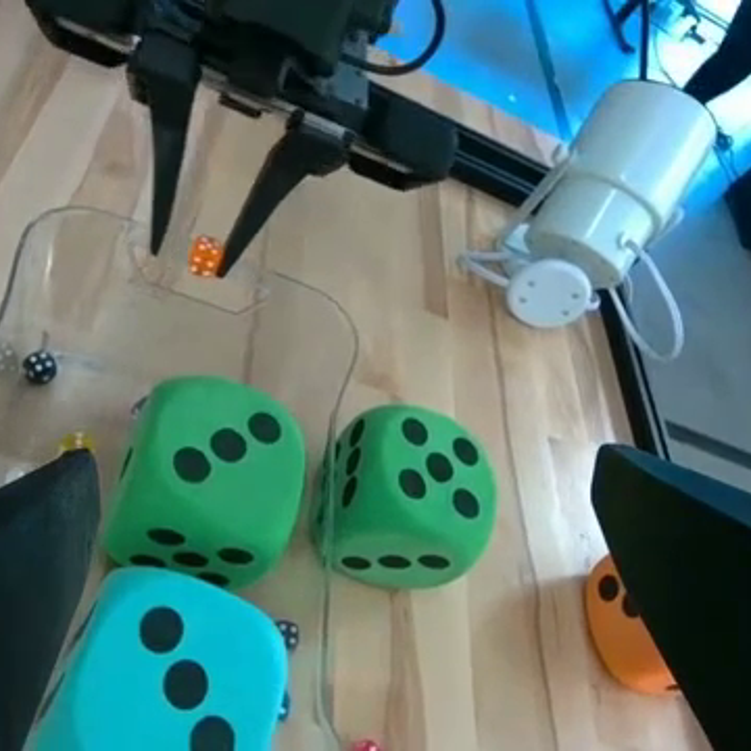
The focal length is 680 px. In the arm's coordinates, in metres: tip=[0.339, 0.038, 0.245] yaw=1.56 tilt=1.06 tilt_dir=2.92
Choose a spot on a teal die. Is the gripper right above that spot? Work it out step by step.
Teal die: at (172, 685)
Going straight down, the gripper lands at: (149, 713)
Offset right in the picture ≈ 0.007 m
Offset up in the picture ≈ 0.010 m
Picture right, in the arm's axes = (cos(yaw), sin(yaw)) = (cos(1.56), sin(1.56)) = (0.011, 1.000)
Picture up, in the arm's axes = (-sin(yaw), cos(yaw)) = (-1.000, 0.011)
Move = offset right * picture right + offset up * picture up = 0.007 * (0.011, 1.000) + 0.010 * (-1.000, 0.011) = (-0.010, 0.007) m
New position = tip + move = (0.339, 0.038) + (-0.010, 0.007) = (0.329, 0.045) m
Distance to move = sqrt((-0.010)^2 + 0.007^2) = 0.012 m
Lined up (within 0.02 m)? 0.012 < 0.02, so yes
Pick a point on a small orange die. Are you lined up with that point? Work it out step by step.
Small orange die: at (205, 253)
Going straight down, the gripper lands at: (149, 713)
Offset right in the picture ≈ -0.010 m, ignoring height (the point only appears right of the landing spot because of the viewpoint)
Offset up in the picture ≈ 0.179 m
Picture right, in the arm's axes = (cos(yaw), sin(yaw)) = (cos(1.56), sin(1.56)) = (0.011, 1.000)
Picture up, in the arm's axes = (-sin(yaw), cos(yaw)) = (-1.000, 0.011)
Move = offset right * picture right + offset up * picture up = -0.010 * (0.011, 1.000) + 0.179 * (-1.000, 0.011) = (-0.179, -0.008) m
New position = tip + move = (0.339, 0.038) + (-0.179, -0.008) = (0.160, 0.030) m
Distance to move = sqrt((-0.179)^2 + (-0.008)^2) = 0.179 m
Lined up (within 0.02 m)? 0.179 >= 0.02, so no
